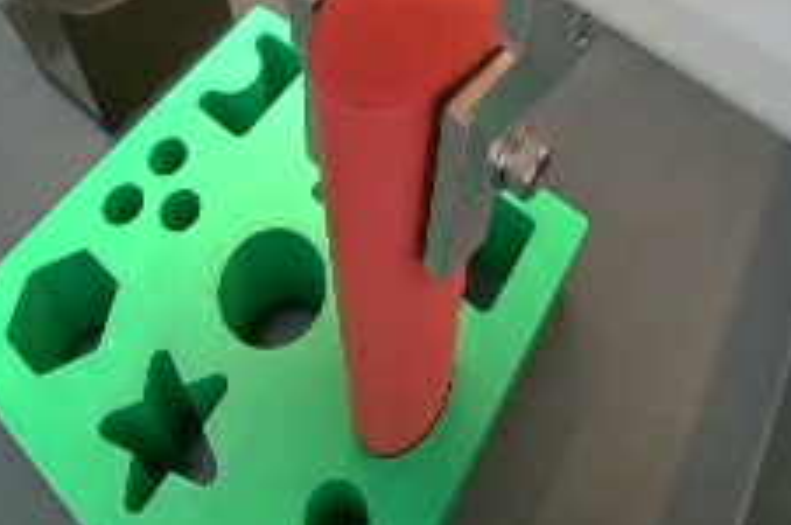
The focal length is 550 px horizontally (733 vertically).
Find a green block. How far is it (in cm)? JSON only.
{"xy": [222, 477], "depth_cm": 22.4}
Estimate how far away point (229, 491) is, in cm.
22.2
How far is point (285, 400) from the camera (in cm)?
23.8
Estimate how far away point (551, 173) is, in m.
0.349
